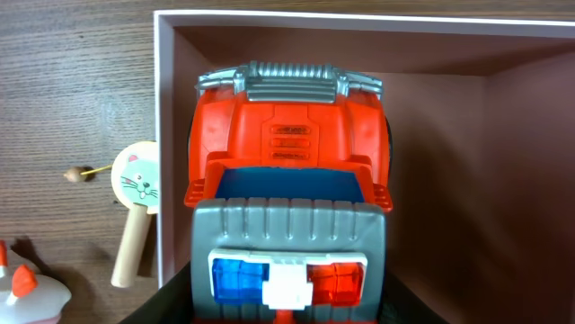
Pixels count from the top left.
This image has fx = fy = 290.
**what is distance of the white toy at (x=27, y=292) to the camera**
roughly 17.4 cm

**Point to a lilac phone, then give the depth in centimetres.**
No lilac phone in view, so I can't say.

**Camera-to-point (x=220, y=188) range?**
roughly 6.9 cm

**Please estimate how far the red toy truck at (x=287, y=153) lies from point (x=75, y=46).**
roughly 20.9 cm

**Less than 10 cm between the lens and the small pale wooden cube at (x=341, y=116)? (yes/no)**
This photo doesn't show any small pale wooden cube.

